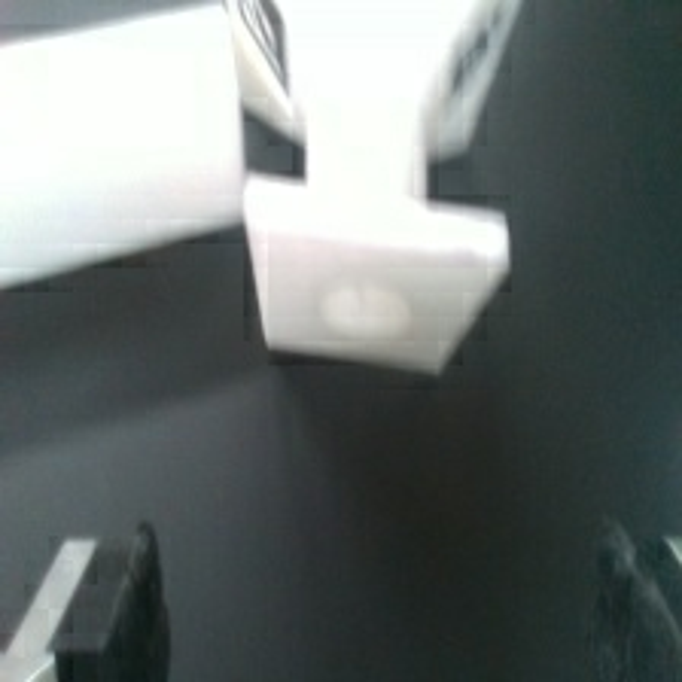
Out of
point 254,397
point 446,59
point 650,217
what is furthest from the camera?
point 650,217

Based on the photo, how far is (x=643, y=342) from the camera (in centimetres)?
16.7

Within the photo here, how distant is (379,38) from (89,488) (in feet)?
0.339

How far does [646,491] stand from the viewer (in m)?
0.151

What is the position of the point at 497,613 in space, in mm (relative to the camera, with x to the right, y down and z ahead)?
(42, 44, 134)

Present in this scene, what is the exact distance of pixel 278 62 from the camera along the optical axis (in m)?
0.143

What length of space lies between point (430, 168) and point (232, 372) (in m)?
0.085

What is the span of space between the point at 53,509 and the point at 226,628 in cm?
5.0

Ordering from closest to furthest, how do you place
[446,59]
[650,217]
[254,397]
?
1. [446,59]
2. [254,397]
3. [650,217]

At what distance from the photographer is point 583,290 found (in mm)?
171

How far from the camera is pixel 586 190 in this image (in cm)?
18.5

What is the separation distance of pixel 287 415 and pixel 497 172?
0.097 m

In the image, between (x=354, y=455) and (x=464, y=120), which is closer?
(x=354, y=455)

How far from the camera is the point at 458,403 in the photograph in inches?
6.00

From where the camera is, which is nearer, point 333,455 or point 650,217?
point 333,455

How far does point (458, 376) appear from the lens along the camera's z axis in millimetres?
156

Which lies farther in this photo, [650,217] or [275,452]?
[650,217]

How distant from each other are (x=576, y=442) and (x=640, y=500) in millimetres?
21

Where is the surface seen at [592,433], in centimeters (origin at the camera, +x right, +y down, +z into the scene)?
(7.9, 1.8, 15.5)

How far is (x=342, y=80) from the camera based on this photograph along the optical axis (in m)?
0.128

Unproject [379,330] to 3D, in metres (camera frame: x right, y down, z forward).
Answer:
(0.009, -0.001, 0.135)

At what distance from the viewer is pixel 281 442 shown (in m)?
0.142

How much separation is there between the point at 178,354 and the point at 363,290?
0.207ft
